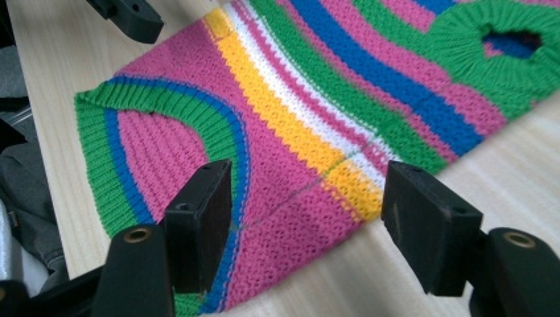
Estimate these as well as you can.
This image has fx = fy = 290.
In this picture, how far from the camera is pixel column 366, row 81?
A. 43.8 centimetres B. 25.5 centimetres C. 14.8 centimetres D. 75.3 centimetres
C. 14.8 centimetres
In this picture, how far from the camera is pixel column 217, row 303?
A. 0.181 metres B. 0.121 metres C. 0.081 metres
B. 0.121 metres
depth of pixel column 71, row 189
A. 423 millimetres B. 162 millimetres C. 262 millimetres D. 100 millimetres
B. 162 millimetres
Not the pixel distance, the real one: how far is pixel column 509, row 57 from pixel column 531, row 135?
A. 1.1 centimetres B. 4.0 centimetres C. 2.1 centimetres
B. 4.0 centimetres
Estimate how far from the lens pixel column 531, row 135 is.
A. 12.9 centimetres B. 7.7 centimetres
A. 12.9 centimetres
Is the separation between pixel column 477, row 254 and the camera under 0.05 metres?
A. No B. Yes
A. No
